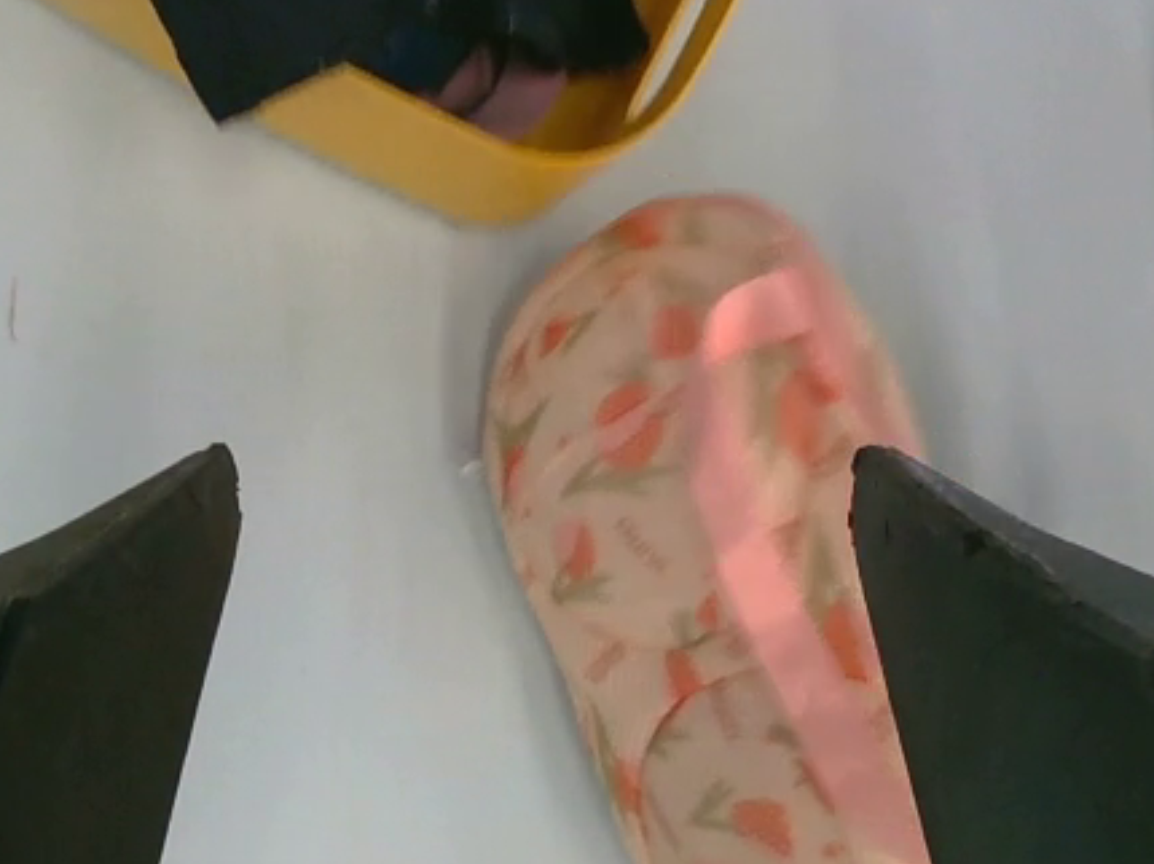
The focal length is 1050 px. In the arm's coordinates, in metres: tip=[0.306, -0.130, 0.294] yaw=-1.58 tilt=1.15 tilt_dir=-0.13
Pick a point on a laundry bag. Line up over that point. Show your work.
Laundry bag: at (691, 382)
Spot straight below the gripper: (376, 575)
Error right in the picture ≈ 0.085 m
Error up in the picture ≈ 0.053 m
Picture right, in the arm's axes = (cos(yaw), sin(yaw)) = (cos(-1.58), sin(-1.58)) = (-0.009, -1.000)
Picture up, in the arm's axes = (-sin(yaw), cos(yaw)) = (1.000, -0.009)
Move = error right × picture right + error up × picture up = 0.085 × (-0.009, -1.000) + 0.053 × (1.000, -0.009) = (0.052, -0.085) m
New position = tip + move = (0.306, -0.130) + (0.052, -0.085) = (0.358, -0.215) m
Distance to move = √(0.052² + (-0.085)²) = 0.100 m
Lined up to begin with (within 0.02 m)? 0.100 ≥ 0.02, so no
